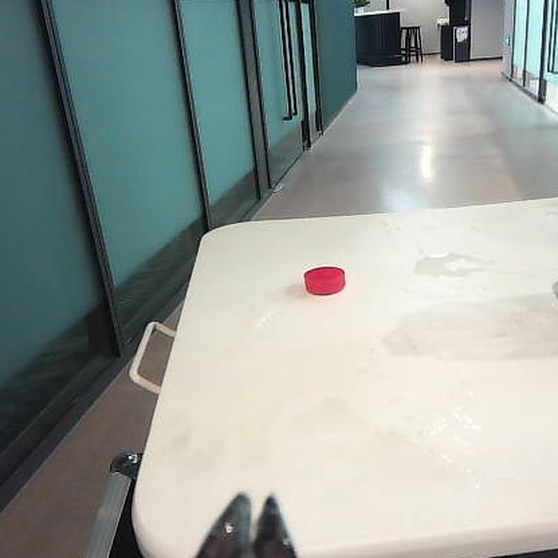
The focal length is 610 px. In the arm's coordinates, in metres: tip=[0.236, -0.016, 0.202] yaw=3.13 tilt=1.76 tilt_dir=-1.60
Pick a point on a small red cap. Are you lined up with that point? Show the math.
Small red cap: pixel (325, 281)
Where the gripper would land, going straight down: below the picture
Error right in the picture ≈ 0.007 m
Error up in the picture ≈ 0.373 m
Picture right, in the arm's axes = (cos(yaw), sin(yaw)) = (cos(3.13), sin(3.13)) = (-1.000, 0.012)
Picture up, in the arm's axes = (-sin(yaw), cos(yaw)) = (-0.012, -1.000)
Move = error right · picture right + error up · picture up = 0.007 · (-1.000, 0.012) + 0.373 · (-0.012, -1.000) = (-0.011, -0.373) m
Target = tip + move = (0.236, -0.016) + (-0.011, -0.373) = (0.225, -0.389) m
Distance to move = √((-0.011)² + (-0.373)²) = 0.373 m
Lined up (within 0.02 m)? 0.373 ≥ 0.02, so no
